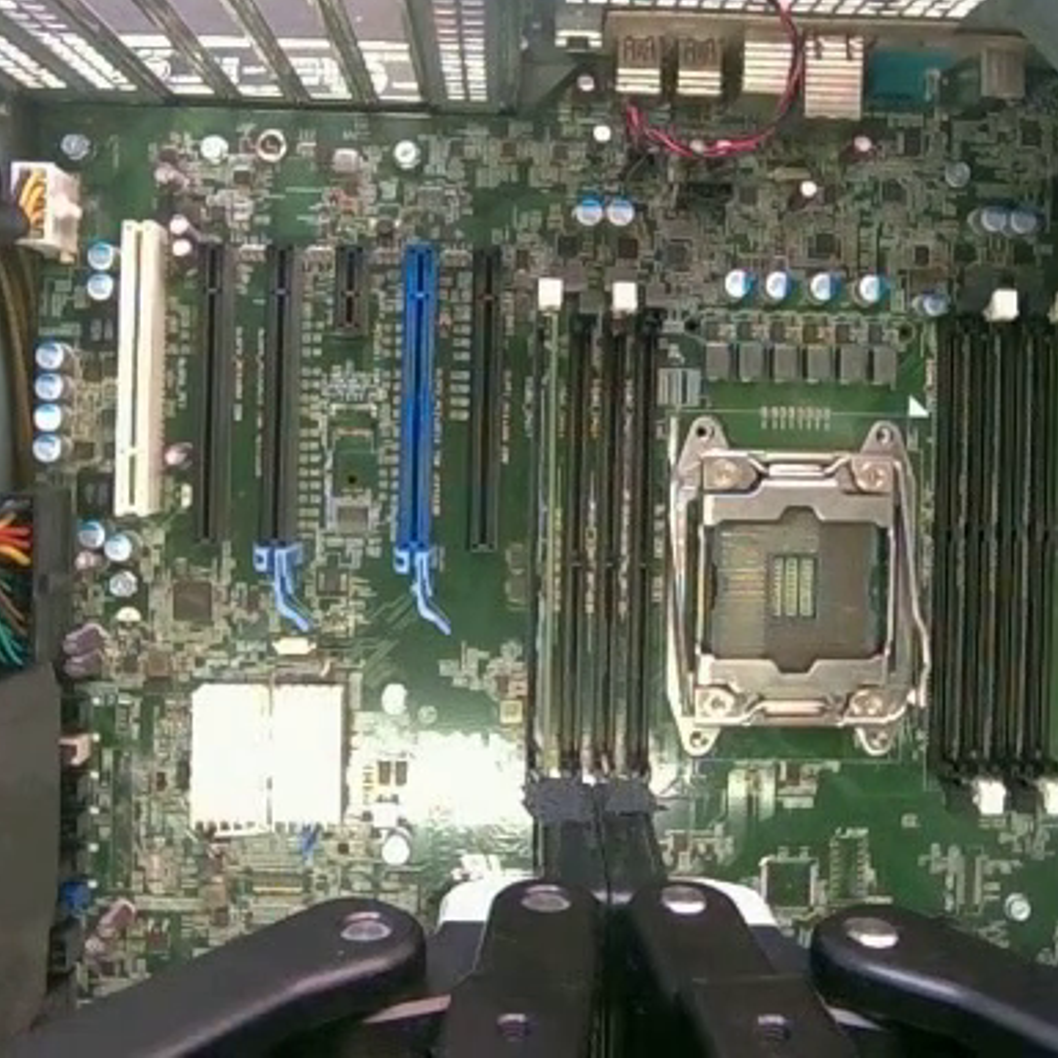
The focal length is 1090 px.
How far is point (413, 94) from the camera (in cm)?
31.9
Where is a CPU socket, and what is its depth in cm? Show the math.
Location: (792, 592)
Opposite edges: (798, 452), (798, 724)
Size in the image = 724 - 452 = 272 px
Physical size ≈ 8.3 cm
Depth = focal length · physical size / size in the image = 1090 · 8.3 / 272 = 33.3 cm
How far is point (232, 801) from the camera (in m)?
0.32
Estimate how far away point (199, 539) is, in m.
0.32
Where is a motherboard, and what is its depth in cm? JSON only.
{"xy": [493, 454], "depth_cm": 33.2}
